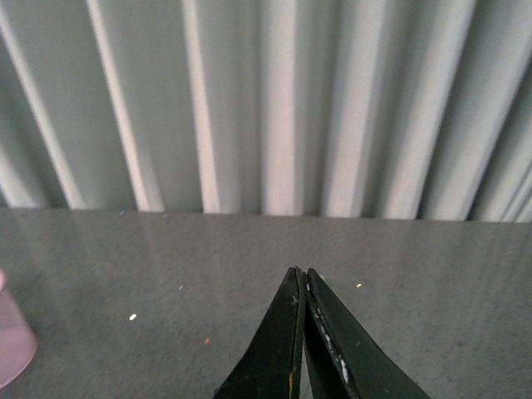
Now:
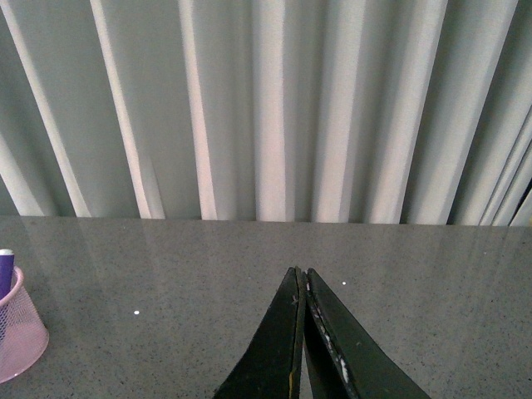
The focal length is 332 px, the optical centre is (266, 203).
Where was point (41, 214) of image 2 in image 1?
[32, 206]
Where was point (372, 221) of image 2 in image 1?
[387, 216]
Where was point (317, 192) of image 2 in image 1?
[327, 185]
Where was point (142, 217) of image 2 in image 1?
[140, 209]
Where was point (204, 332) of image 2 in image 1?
[208, 339]
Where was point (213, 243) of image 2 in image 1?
[216, 239]
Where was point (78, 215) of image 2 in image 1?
[72, 207]
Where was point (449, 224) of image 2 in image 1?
[469, 220]
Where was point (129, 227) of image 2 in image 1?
[126, 221]
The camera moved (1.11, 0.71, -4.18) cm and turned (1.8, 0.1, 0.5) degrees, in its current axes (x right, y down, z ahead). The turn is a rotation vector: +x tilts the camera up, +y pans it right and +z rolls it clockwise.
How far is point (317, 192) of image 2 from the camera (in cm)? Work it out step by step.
Match in image 1: (327, 185)
Lens distortion: small
Corrected for the turn = (327, 185) rotated by (-1.8, -0.1, -0.5) degrees = (326, 195)
Parallax in x = 326 − 317 = 9 px, too small to triangulate
Depth by eye ≈ 63.6 cm
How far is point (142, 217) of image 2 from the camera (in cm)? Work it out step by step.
Match in image 1: (140, 209)
Lens distortion: small
Corrected for the turn = (140, 209) rotated by (-1.8, -0.1, -0.5) degrees = (139, 221)
Parallax in y = 221 − 217 = 4 px, too small to triangulate
Depth by eye ≈ 66.4 cm
